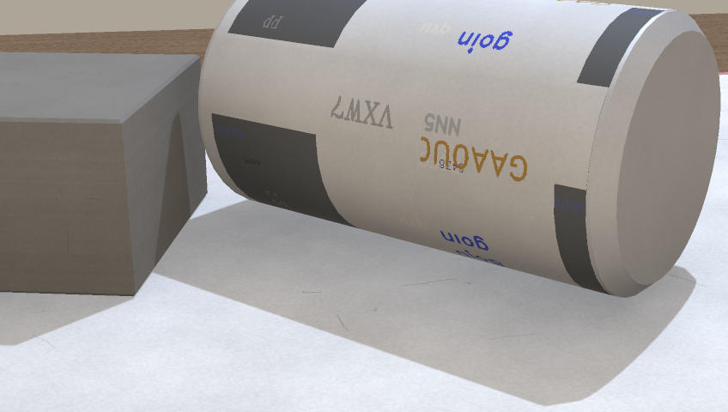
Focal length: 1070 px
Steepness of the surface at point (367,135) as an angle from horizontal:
86 degrees
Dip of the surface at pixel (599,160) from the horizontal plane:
80 degrees
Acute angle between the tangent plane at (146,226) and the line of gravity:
0 degrees
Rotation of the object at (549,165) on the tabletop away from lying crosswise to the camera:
37 degrees
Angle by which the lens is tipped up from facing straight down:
71 degrees
